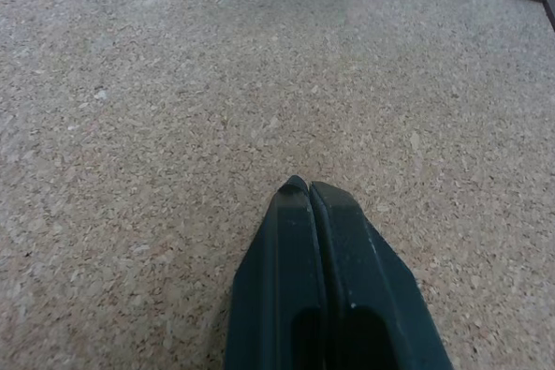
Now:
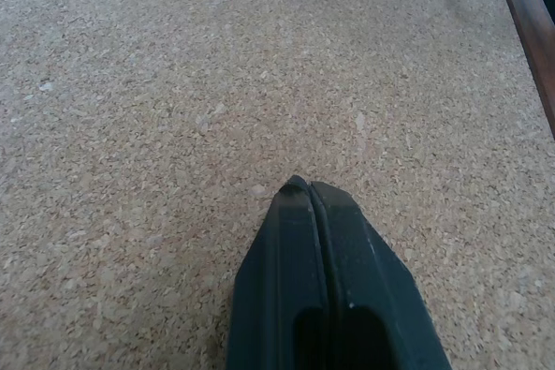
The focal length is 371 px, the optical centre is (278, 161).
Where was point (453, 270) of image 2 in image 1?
[521, 299]
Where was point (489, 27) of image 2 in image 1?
[535, 47]
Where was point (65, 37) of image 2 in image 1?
[115, 44]
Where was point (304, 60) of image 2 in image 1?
[354, 75]
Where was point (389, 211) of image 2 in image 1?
[451, 234]
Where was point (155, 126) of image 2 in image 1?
[211, 139]
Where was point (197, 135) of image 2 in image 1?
[253, 149]
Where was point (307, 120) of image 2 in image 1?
[362, 138]
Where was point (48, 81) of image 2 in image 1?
[101, 89]
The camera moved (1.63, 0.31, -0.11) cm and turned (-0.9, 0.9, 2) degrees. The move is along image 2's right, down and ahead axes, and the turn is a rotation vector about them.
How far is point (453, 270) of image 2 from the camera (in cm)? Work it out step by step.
Match in image 1: (521, 299)
Lens distortion: small
With the camera's turn undone = (521, 299) rotated by (0.9, -0.9, -2) degrees = (516, 283)
Parallax in x = 516 - 453 = 63 px
Pixels from centre = 516 - 278 = 238 px
Depth = (focal length * move right - pixels from centre * move ahead) / parallax = (371 * 1.63 - 238 * (-0.11)) / 63 = (604.73 - (-26.18)) / 63 = 630.91 / 63 = 10.0 cm
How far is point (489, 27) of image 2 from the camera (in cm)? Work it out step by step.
Match in image 1: (535, 47)
Lens distortion: small
With the camera's turn undone = (535, 47) rotated by (0.9, -0.9, -2) degrees = (524, 33)
Parallax in x = 524 - 489 = 35 px
Pixels from centre = 524 - 278 = 246 px
Depth = (focal length * move right - pixels from centre * move ahead) / parallax = (371 * 1.63 - 246 * (-0.11)) / 35 = (604.73 - (-27.06)) / 35 = 631.79 / 35 = 18.1 cm
